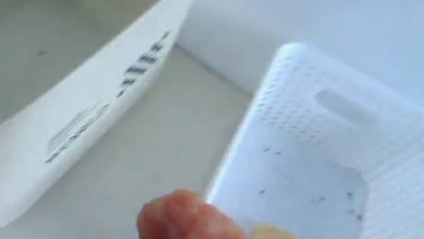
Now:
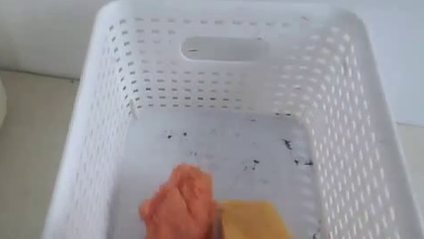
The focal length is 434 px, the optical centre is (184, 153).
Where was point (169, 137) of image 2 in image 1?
[265, 150]
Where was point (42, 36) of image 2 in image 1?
[210, 30]
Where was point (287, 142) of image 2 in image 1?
[350, 194]
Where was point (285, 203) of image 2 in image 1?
[331, 237]
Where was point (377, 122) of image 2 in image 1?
out of view
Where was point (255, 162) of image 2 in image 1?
[321, 198]
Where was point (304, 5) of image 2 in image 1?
[421, 111]
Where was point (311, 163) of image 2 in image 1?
[360, 217]
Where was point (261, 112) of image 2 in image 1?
[340, 162]
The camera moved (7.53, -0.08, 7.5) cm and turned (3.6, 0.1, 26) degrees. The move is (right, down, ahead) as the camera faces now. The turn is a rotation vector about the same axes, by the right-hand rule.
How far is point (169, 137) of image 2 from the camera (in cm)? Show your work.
In image 1: (265, 150)
Lens distortion: small
Without the rotation = (265, 150) rotated by (-3.6, -0.1, -26) degrees = (261, 141)
Shift in x = 261 − 169 = 92 px
Pixels from centre = 261 − 184 = 77 px
Depth = (focal length × move right − pixels from centre × move ahead) ÷ shift = (434 × 7.53 − 77 × 7.5) ÷ 92 = (3268.02 − 577.5) ÷ 92 = 2690.52 ÷ 92 = 29.2 cm
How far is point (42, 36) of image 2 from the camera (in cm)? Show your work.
In image 1: (210, 30)
Lens distortion: small
Without the rotation = (210, 30) rotated by (-3.6, -0.1, -26) degrees = (159, 59)
Shift in x = 159 − 42 = 117 px
Pixels from centre = 159 − 184 = -25 px
Depth = (focal length × move right − pixels from centre × move ahead) ÷ shift = (434 × 7.53 − (-25) × 7.5) ÷ 117 = (3268.02 − (-187.5)) ÷ 117 = 3455.52 ÷ 117 = 29.5 cm
